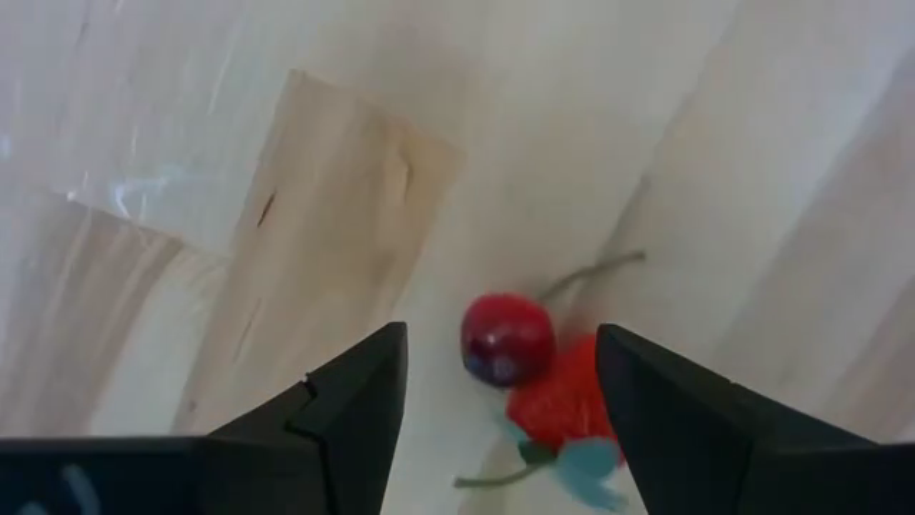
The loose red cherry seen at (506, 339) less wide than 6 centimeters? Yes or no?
Yes

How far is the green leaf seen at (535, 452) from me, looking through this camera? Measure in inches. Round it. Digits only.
5

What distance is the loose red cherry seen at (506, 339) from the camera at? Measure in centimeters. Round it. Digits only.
11

